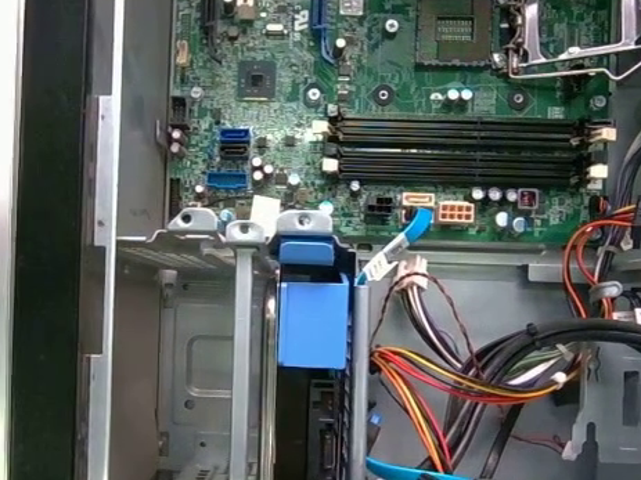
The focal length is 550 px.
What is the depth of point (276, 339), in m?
0.173
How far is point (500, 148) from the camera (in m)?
0.302
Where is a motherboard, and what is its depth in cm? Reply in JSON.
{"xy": [346, 90], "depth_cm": 30.8}
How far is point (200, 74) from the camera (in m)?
0.312
